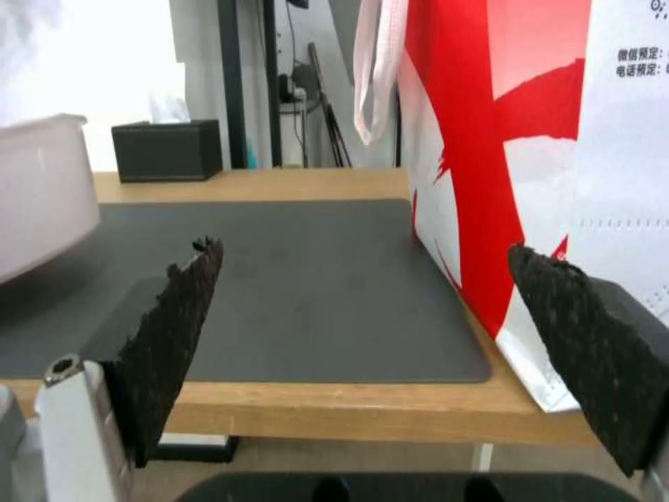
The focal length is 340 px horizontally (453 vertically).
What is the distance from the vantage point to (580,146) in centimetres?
18.9

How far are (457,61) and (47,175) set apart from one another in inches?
14.77

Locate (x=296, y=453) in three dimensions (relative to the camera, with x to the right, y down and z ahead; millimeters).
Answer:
(-142, 534, 1187)

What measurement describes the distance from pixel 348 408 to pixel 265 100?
58.07 inches

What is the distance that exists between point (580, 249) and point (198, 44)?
3.392ft

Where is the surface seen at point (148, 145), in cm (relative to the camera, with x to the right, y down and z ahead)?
(-42.4, -17.9, 75.4)

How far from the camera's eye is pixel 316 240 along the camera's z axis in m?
0.482

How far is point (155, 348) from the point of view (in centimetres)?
8.6

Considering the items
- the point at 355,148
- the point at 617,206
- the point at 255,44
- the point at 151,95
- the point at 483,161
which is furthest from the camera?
the point at 355,148

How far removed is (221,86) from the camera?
110.5 centimetres

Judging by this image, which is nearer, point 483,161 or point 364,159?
point 483,161

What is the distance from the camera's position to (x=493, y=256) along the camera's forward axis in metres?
0.248

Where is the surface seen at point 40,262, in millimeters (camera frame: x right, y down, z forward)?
(-294, 8, 331)

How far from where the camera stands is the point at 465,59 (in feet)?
0.755

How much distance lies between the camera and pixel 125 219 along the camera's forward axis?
1.874 ft

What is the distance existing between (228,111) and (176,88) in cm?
21.8

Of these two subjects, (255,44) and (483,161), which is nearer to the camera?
(483,161)

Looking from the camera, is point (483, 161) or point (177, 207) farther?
point (177, 207)

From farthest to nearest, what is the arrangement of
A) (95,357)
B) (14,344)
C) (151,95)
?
1. (151,95)
2. (14,344)
3. (95,357)

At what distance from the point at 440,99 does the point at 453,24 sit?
0.045m

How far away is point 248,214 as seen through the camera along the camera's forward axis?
573 mm

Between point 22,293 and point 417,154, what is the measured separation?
0.450 m

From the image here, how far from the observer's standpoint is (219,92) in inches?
43.25
